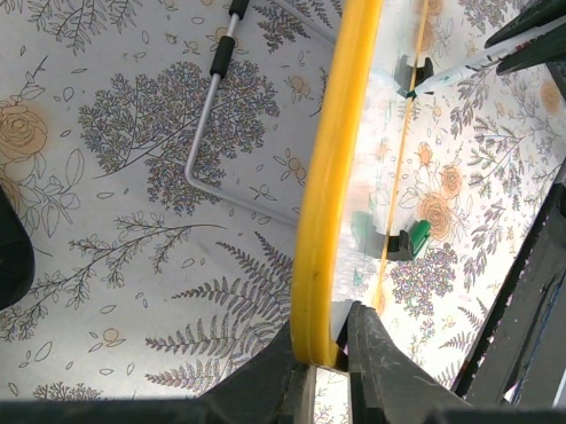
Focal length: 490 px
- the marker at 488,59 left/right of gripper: right
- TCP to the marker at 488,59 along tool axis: 19 centimeters
